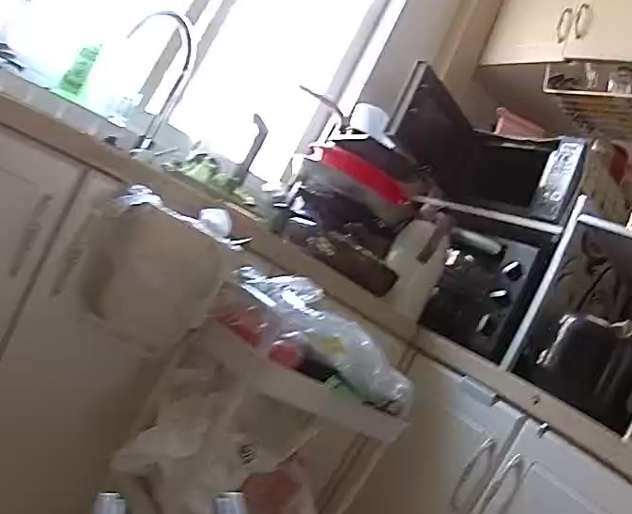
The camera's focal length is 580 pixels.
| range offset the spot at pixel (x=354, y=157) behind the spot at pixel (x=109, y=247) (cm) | 55 |
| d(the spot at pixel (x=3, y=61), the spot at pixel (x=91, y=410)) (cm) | 91 |
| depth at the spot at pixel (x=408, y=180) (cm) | 150 |
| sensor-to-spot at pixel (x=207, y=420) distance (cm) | 78 |
